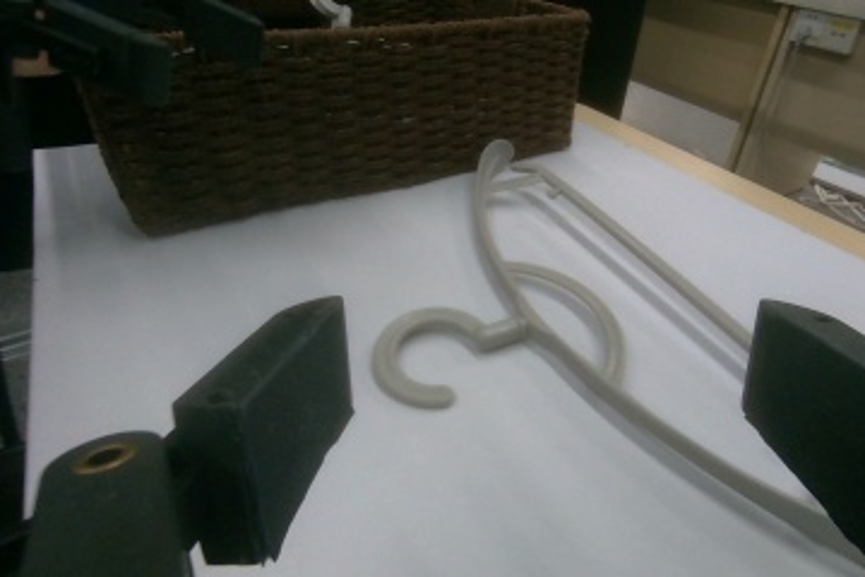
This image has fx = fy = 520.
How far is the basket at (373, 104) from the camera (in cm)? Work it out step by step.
Physical size: about 37.2 cm
Edges: (103, 146), (581, 50)
Size in pixels = sqrt((581 - 103)^2 + (146 - 50)^2) = 488 px
Depth = focal length * physical size / size in pixels = 520 * 37.2 / 488 = 39.6 cm
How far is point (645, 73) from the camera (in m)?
1.957
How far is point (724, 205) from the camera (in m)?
0.452
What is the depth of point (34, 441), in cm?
22.1
